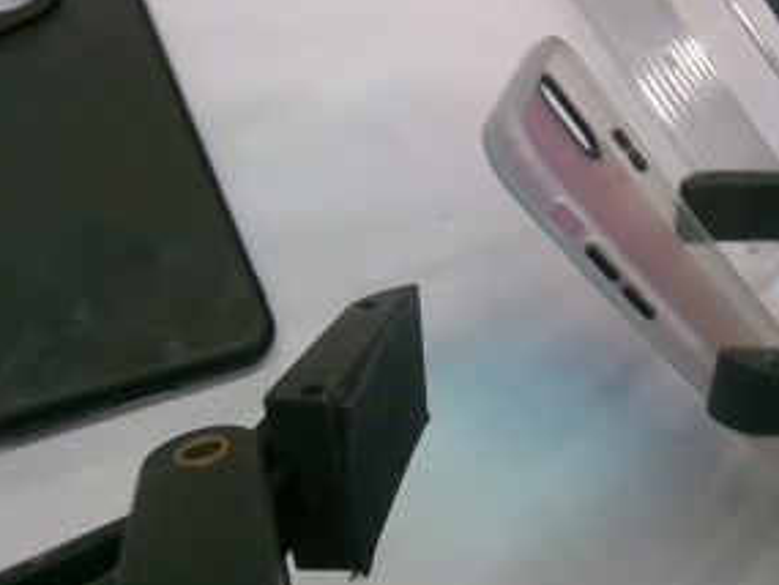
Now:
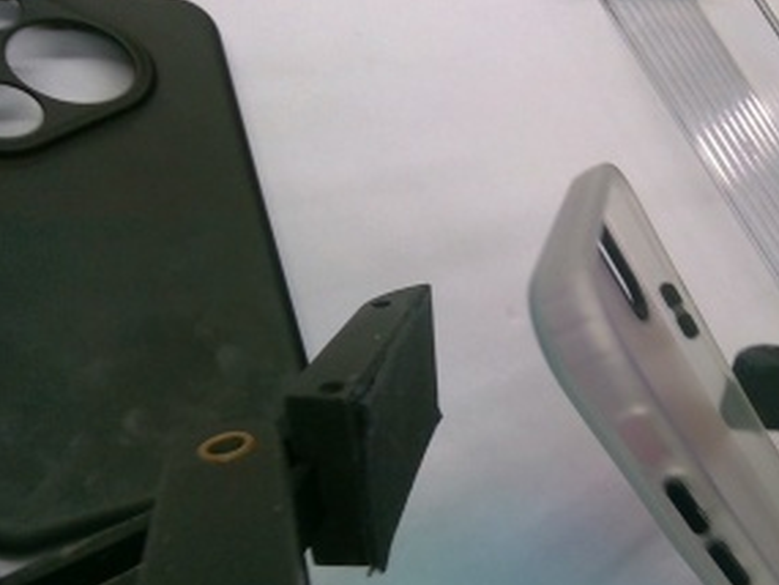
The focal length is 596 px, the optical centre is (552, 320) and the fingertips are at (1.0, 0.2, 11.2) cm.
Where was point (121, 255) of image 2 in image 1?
[50, 162]
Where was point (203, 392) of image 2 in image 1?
[150, 287]
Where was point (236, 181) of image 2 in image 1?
[158, 90]
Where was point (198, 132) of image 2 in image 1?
[114, 43]
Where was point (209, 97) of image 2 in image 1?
[120, 8]
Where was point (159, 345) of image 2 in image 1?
[100, 245]
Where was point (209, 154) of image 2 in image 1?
[128, 64]
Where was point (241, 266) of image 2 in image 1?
[174, 171]
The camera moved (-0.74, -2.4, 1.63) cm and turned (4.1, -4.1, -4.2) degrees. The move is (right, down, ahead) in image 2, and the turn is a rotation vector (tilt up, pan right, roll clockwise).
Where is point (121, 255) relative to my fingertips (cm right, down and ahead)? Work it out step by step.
Match in image 1: (50, 162)
Lens distortion: small
Corrected for the turn = (50, 162) rotated by (-4.1, 4.1, 4.2) degrees = (137, 182)
Shift in y = 182 − 255 = -73 px
Pixels from centre = 182 − 320 = -138 px
Depth = (focal length × move down − pixels from centre × move ahead) ÷ shift = (596 × (-2.4) − (-138) × 1.63) ÷ (-73) = (-1430.4 − (-224.94)) ÷ (-73) = -1205.46 ÷ (-73) = 16.5 cm
Right of the camera = (x − centre x) × depth ÷ focal length = (121 − 552) × 16.5 ÷ 596 = -11.9 cm
Down from the camera = (y − centre y) × depth ÷ focal length = (255 − 320) × 16.5 ÷ 596 = -1.8 cm
From the fingertips = (right, down, depth) − fingertips = (-11.9, -1.8, 16.5) − (1.0, 0.2, 11.2) = (-12.9, -2.0, 5.3) cm
Would the fingertips close on that exact spot? no
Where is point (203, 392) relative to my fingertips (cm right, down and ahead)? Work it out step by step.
Match in image 1: (150, 287)
Lens distortion: small
Corrected for the turn = (150, 287) rotated by (-4.1, 4.1, 4.2) degrees = (212, 304)
Shift in y = 304 − 392 = -88 px
Pixels from centre = 304 − 320 = -16 px
Depth = (focal length × move down − pixels from centre × move ahead) ÷ shift = (596 × (-2.4) − (-16) × 1.63) ÷ (-88) = (-1430.4 − (-26.08)) ÷ (-88) = -1404.32 ÷ (-88) = 16.0 cm
Right of the camera = (x − centre x) × depth ÷ focal length = (203 − 552) × 16.0 ÷ 596 = -9.4 cm
Down from the camera = (y − centre y) × depth ÷ focal length = (392 − 320) × 16.0 ÷ 596 = 1.9 cm
From the fingertips = (right, down, depth) − fingertips = (-9.4, 1.9, 16.0) − (1.0, 0.2, 11.2) = (-10.4, 1.7, 4.8) cm
Would the fingertips close on that exact spot? no
